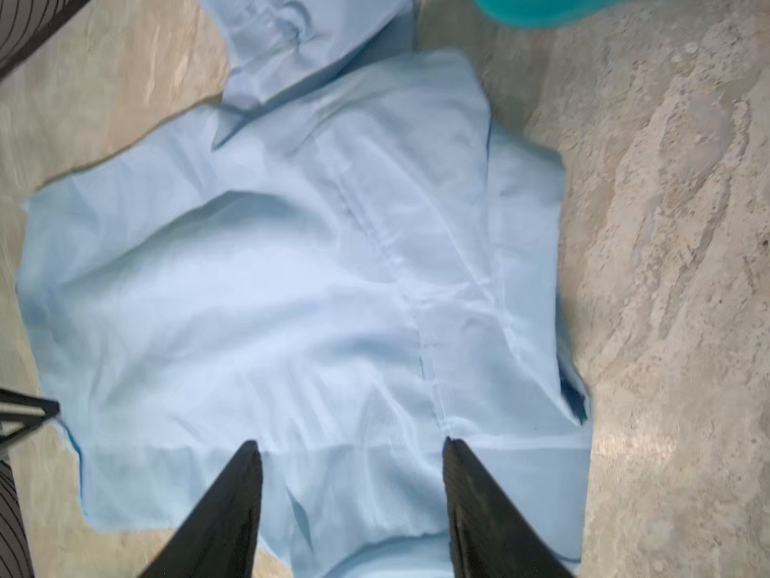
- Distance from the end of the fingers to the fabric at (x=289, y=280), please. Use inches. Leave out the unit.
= 9.2
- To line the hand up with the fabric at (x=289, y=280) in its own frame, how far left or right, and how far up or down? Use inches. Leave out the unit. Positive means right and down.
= [-2.0, 3.0]
